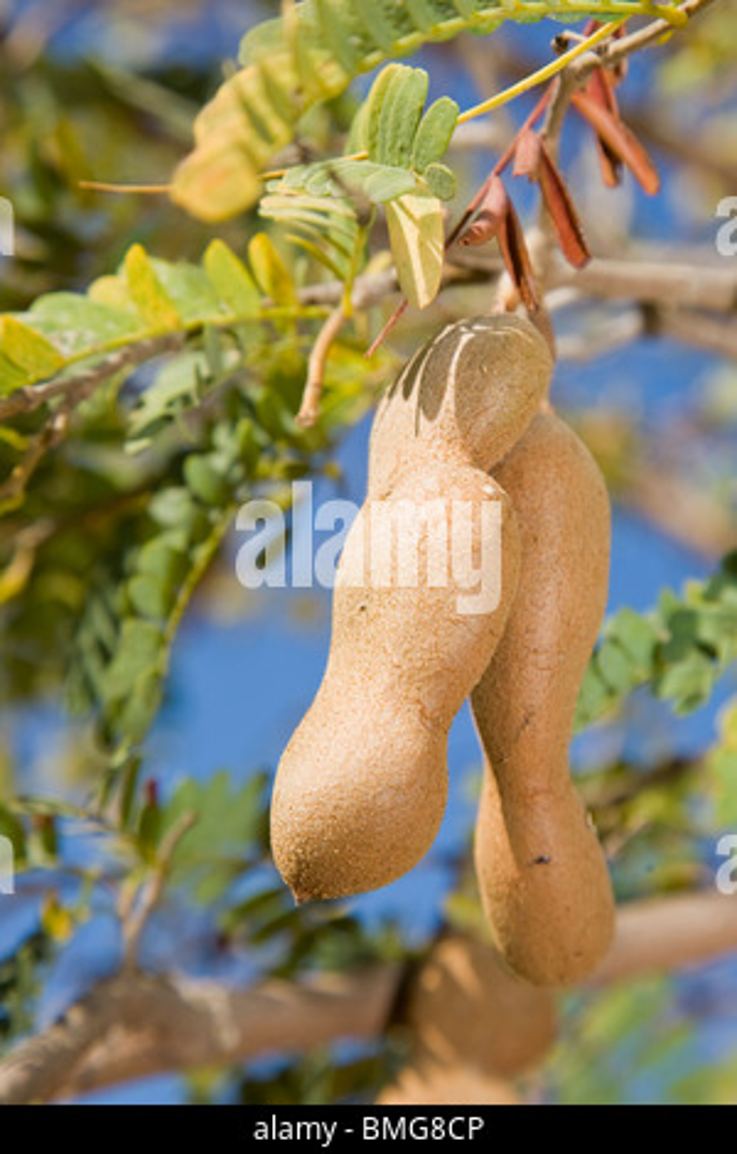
Is the thin twig @ (153, 890) or the brown tamarind pod @ (411, 622) the nearer one?
1. the brown tamarind pod 2. the thin twig
1. the brown tamarind pod
To grasp the thin twig @ (153, 890), what opening width is needed?
0.4 cm
Edge to edge, how wide is the yellowing leaf @ (418, 246)?
0.8 cm
How long is the yellowing leaf @ (418, 246) in actual size?
1. 14.7 cm 2. 7.1 cm 3. 3.4 cm 4. 1.6 cm
4. 1.6 cm
How far is the yellowing leaf @ (418, 246) from where the picture was taken?
1. 28.2 cm 2. 52.1 cm
1. 28.2 cm
What gripper opening do I need for the brown tamarind pod @ (411, 622)?
1. 4.8 cm 2. 2.4 cm
2. 2.4 cm
Whats the length of the brown tamarind pod @ (411, 622)
1. 18.8 cm 2. 3.9 cm 3. 8.6 cm
3. 8.6 cm
The dried seed pod @ (541, 713) — depth?
1. 29.1 cm 2. 13.4 cm 3. 2.9 cm 4. 6.2 cm
1. 29.1 cm
